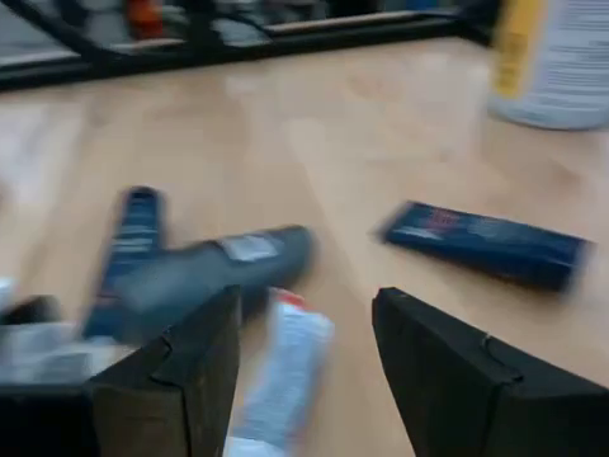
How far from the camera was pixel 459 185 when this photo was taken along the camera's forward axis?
319mm

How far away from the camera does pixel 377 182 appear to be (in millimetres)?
325

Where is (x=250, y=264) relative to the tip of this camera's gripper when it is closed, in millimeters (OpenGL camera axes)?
(-28, 1, -101)

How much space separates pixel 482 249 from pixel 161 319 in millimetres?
169

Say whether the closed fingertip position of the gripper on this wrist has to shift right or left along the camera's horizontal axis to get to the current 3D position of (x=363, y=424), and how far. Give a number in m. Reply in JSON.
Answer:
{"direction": "right", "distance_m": 0.024}

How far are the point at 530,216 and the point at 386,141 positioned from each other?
5.53 inches

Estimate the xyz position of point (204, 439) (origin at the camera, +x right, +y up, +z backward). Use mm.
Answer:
(-17, -36, -69)

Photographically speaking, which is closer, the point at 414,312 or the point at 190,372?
the point at 190,372

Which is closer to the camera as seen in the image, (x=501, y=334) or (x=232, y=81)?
(x=501, y=334)

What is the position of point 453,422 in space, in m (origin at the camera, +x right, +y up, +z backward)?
(0.025, -0.032, -0.071)

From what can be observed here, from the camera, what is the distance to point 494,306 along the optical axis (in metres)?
0.224

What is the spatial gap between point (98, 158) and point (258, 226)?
0.199 m

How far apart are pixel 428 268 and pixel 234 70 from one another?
1.447 ft

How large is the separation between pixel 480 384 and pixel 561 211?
10.69 inches

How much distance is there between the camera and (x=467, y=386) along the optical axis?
0.067 metres

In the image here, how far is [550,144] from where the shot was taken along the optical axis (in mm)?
367

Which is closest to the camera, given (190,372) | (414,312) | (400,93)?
(190,372)

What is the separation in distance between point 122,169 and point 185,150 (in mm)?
61

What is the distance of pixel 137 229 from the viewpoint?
237 mm

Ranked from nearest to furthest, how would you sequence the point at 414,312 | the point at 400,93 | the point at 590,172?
the point at 414,312
the point at 590,172
the point at 400,93

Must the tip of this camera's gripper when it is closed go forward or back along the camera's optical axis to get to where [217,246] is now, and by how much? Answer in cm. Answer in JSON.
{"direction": "forward", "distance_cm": 10.2}

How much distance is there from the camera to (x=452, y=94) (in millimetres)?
468

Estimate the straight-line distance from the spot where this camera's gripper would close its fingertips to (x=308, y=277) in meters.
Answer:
0.134

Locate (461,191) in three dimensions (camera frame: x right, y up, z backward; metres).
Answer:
(0.114, 0.027, -0.314)

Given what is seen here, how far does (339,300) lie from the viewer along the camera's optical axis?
22.8 centimetres

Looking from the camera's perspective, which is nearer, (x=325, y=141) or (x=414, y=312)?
(x=414, y=312)

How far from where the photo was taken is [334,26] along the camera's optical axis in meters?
0.650
